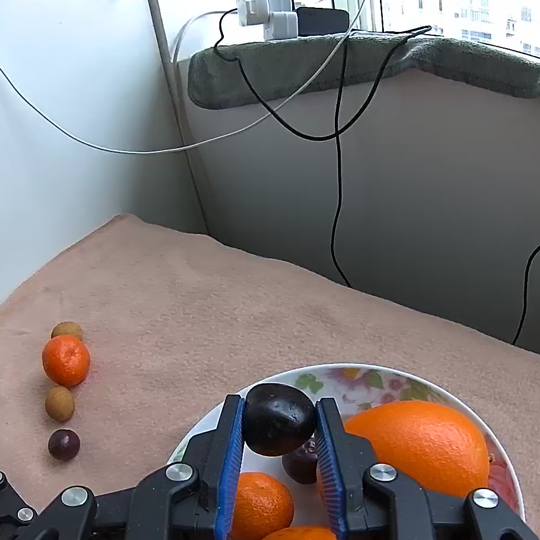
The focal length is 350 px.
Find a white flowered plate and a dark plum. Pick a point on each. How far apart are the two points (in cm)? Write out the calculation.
White flowered plate: at (506, 487), depth ≈ 12.4 cm
Dark plum: at (278, 427), depth ≈ 10.8 cm
Offset in the image plane ≈ 12.0 cm
Depth offset = 12.4 - 10.8 = 1.6 cm
Total distance = √(offset in the image plane² + depth offset²) = √(12.0² + 1.6²) = 12.1 cm
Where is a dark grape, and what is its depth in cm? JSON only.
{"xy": [63, 444], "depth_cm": 19.2}
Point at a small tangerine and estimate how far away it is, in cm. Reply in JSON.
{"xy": [259, 507], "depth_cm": 13.5}
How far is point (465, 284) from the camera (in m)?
0.343
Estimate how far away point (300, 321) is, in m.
0.257
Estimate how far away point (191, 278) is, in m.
0.311
